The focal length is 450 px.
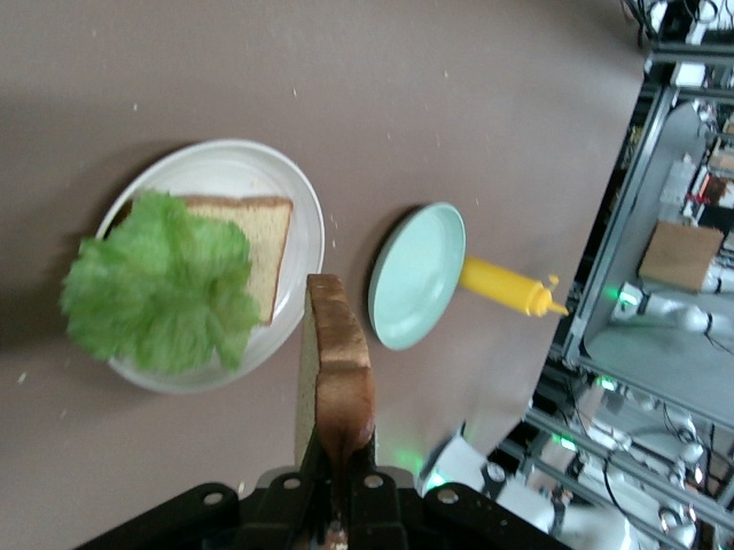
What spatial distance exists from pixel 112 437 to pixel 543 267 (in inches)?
39.90

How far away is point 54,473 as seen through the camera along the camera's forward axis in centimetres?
31.8

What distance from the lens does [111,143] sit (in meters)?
0.276

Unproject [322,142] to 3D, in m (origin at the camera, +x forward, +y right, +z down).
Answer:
(0.408, -0.044, -0.126)

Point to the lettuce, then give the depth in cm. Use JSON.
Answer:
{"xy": [162, 287], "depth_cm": 29.3}

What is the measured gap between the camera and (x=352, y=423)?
129 millimetres

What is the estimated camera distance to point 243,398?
444 mm

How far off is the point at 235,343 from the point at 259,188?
128 mm

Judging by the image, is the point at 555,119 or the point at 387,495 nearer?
the point at 387,495

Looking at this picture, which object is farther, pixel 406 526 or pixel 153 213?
pixel 153 213

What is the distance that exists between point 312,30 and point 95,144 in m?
0.193

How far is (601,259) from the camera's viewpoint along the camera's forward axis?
2.059 metres

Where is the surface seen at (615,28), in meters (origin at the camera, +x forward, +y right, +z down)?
(0.920, 0.511, -0.527)

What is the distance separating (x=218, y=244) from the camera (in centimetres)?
31.2

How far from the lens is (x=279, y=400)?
488 millimetres

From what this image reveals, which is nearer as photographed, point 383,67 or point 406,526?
point 406,526

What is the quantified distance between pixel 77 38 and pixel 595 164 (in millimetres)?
1222

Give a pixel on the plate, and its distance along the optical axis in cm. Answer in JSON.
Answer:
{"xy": [299, 235], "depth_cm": 40.7}

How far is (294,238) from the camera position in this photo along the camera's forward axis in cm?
40.5
